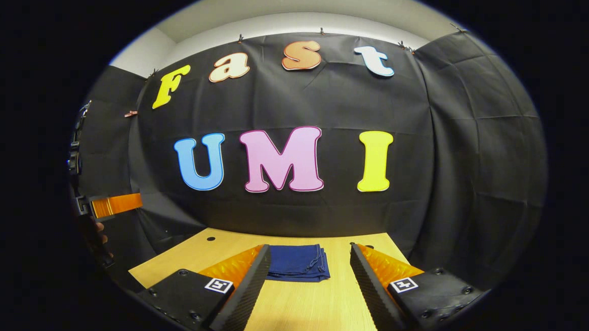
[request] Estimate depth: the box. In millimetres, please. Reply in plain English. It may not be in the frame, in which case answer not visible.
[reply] not visible
